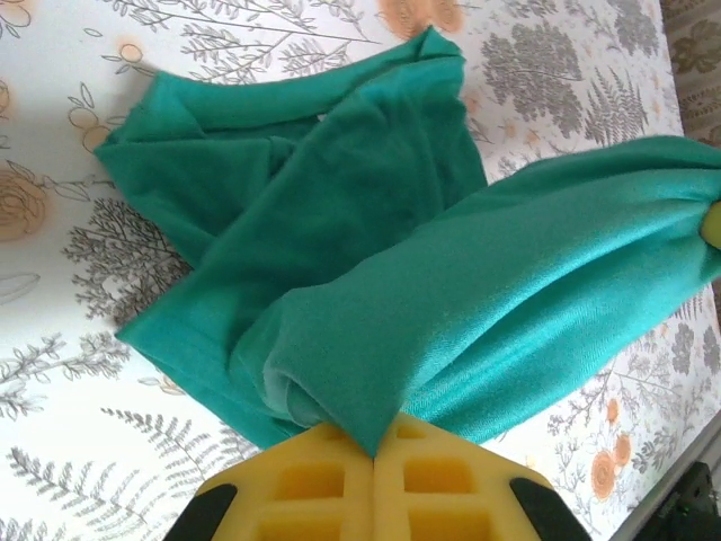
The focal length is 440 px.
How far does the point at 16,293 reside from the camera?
6.16 inches

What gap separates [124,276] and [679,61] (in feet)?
2.450

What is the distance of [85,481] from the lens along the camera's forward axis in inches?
6.40

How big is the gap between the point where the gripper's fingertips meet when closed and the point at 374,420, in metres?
0.014

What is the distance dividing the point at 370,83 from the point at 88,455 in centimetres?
22.2

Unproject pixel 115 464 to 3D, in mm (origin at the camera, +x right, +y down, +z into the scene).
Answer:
(-97, 75, 169)

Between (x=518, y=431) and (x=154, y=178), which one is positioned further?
(x=518, y=431)

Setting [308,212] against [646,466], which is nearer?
[308,212]

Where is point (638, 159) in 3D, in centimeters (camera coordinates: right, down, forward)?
(9.8, -4.0, 15.5)

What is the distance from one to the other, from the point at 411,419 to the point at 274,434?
0.124 meters

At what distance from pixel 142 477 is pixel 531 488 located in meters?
0.167

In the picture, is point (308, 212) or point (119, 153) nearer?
point (119, 153)

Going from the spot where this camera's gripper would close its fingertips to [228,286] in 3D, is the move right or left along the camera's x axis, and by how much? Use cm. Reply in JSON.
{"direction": "left", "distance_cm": 5.9}

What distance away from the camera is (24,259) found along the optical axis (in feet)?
0.521

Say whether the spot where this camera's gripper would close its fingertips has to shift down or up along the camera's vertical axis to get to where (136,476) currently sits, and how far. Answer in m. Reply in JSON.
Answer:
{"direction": "down", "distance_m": 0.047}

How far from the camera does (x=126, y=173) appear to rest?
0.172m

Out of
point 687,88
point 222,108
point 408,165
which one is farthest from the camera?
point 687,88

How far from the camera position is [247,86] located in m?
0.214

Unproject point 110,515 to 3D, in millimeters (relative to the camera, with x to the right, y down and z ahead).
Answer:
(-97, 94, 166)

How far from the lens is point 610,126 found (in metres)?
0.447

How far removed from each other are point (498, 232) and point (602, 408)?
0.344m

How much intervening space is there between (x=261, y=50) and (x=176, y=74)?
4.9 centimetres

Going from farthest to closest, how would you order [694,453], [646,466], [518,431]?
[694,453], [646,466], [518,431]

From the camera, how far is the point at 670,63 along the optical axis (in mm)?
568

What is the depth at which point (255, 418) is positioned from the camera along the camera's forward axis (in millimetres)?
191

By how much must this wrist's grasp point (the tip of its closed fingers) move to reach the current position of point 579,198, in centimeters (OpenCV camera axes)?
(6.3, -5.6, 3.7)

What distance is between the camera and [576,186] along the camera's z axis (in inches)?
5.49
